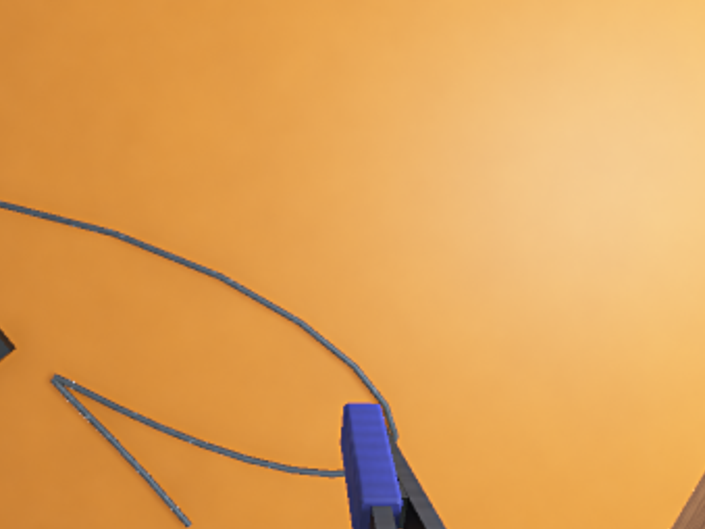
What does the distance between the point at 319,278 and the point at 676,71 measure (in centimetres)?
23.4

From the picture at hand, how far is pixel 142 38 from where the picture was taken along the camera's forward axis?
0.369 meters

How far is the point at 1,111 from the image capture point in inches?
14.20

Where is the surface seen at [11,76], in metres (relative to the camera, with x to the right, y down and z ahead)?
(-0.201, -0.111, 0.360)

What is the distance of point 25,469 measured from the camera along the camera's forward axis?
375mm

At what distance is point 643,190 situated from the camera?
1.346ft

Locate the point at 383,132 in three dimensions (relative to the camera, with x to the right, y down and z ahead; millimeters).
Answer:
(16, -77, 390)

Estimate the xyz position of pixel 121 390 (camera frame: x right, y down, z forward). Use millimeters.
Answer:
(-139, 76, 379)

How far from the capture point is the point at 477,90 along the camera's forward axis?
0.395m

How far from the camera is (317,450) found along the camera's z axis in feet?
1.299

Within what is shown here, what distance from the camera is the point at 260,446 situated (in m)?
0.392

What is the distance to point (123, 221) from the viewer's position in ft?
1.226

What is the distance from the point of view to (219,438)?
1.274 feet
